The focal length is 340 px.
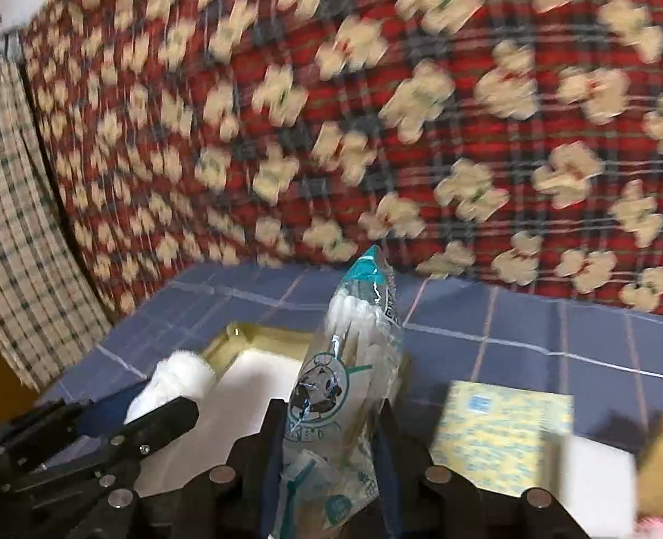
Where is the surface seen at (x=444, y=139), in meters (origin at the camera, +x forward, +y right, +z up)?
(0.314, 0.112, 0.133)

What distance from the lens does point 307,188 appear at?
418 millimetres

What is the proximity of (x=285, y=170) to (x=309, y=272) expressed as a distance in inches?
6.05

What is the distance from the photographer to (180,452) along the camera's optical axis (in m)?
0.25

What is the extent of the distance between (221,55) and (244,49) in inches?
1.46

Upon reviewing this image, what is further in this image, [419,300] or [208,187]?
[208,187]

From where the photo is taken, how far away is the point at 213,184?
47.7 cm

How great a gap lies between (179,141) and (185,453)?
16.75 inches

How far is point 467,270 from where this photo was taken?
1.293 ft

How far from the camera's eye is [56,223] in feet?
2.35

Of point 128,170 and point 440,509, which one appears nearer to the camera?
point 440,509

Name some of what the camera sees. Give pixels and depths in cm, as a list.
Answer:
- cotton swab packet [345,394]: 10.5 cm

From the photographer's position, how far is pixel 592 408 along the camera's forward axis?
0.690 feet

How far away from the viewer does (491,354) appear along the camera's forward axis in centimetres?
29.7

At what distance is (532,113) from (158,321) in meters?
0.55

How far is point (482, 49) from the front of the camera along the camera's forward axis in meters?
0.24

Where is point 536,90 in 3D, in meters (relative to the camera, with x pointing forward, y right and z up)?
(0.244, 0.187, 0.174)

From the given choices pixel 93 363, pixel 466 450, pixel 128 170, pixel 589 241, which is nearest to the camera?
pixel 466 450
